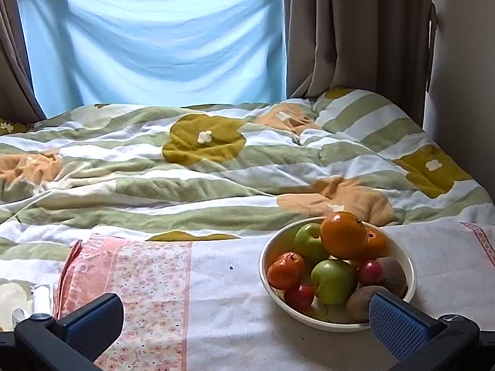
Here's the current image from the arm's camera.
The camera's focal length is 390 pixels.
**Question:** Which way, left or right, is the correct direction to pan the camera to centre the big orange at (x=344, y=236)?
(A) right (B) left
**Answer:** (A) right

**Question:** If the photo is rotated 90 degrees clockwise, which ends up farther right: the small red fruit at (x=298, y=296) or the big orange at (x=344, y=236)?
(A) the big orange (B) the small red fruit
**Answer:** (A) the big orange

